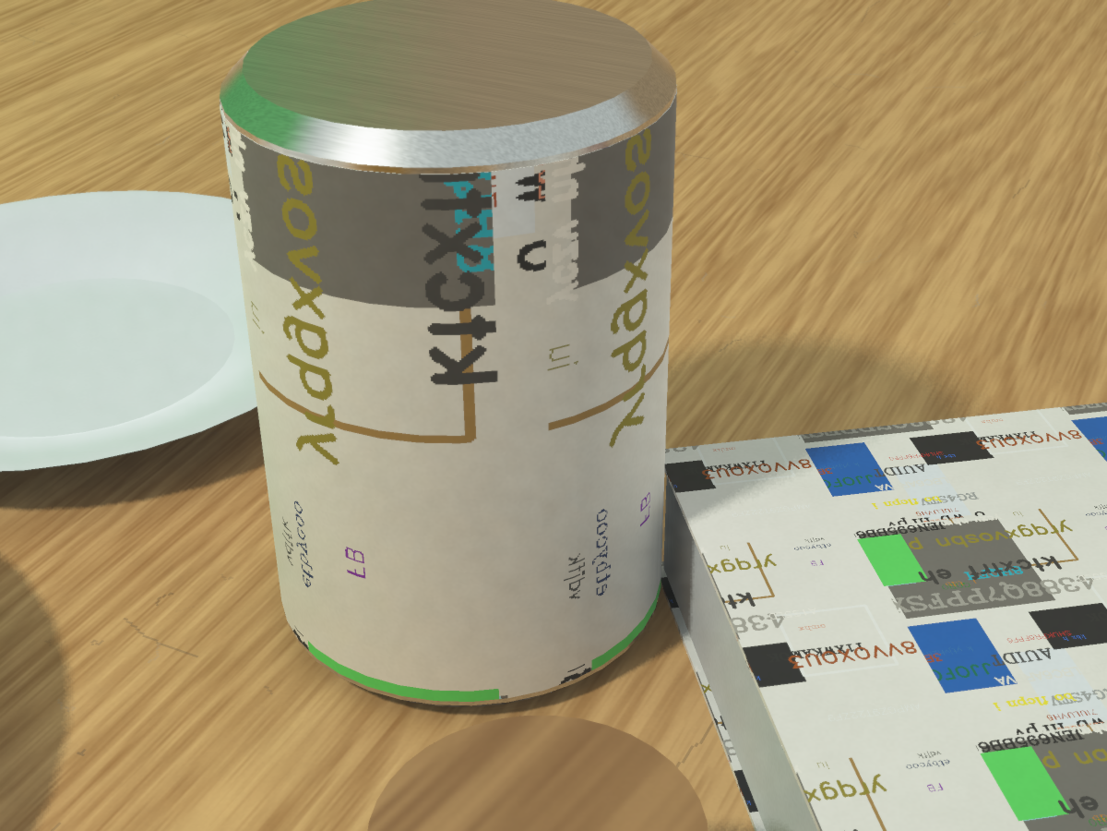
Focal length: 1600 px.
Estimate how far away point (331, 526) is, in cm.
27.1
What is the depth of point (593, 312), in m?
0.25
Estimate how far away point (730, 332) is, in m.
0.41
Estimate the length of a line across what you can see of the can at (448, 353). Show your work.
Real size ≈ 7.1 cm
Edge pixels: (251, 353), (668, 353)
Apparent size = 668 - 251 = 417 px
